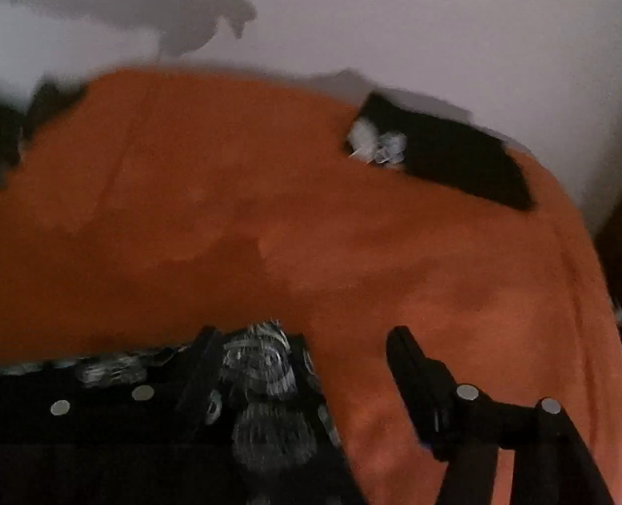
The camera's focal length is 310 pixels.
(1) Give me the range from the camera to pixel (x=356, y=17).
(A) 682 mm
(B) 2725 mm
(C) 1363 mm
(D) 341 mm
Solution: A
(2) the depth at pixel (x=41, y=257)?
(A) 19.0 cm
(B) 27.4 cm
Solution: B
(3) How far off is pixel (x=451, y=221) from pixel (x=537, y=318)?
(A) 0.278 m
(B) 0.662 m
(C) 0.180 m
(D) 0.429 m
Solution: C
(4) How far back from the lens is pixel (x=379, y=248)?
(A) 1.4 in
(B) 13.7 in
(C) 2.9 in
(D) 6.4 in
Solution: B
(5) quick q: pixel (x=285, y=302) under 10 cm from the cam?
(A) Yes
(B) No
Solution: B
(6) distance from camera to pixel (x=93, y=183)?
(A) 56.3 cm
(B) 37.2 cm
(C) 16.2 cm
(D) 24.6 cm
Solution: B
